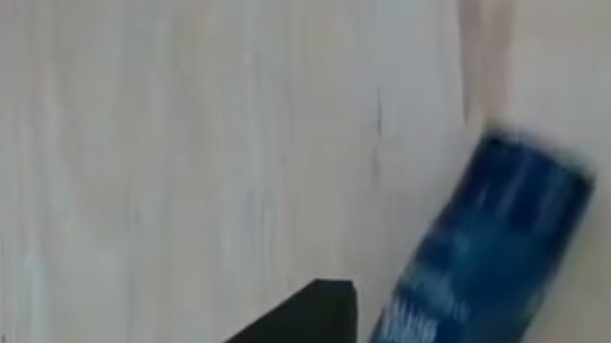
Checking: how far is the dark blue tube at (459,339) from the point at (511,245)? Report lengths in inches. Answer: 0.9
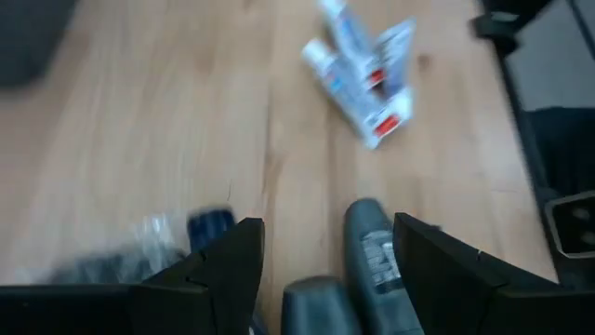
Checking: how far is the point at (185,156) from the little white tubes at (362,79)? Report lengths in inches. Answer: 6.2
